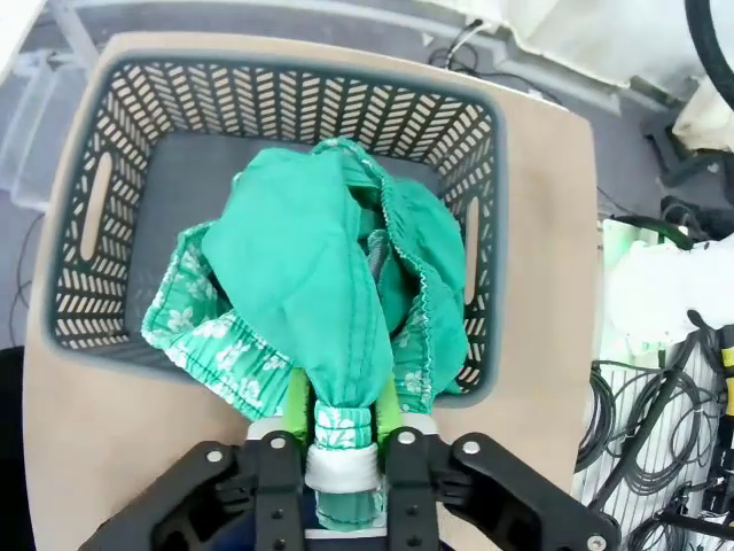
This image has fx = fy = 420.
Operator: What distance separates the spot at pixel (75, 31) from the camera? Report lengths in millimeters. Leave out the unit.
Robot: 581
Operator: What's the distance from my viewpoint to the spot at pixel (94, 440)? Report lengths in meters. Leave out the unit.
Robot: 0.314
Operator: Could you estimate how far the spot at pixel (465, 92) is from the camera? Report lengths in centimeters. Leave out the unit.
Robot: 27.8
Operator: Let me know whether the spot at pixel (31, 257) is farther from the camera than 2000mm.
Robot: No.
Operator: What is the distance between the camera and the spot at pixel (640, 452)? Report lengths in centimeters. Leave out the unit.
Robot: 56.2
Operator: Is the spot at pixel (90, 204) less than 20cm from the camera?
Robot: No.
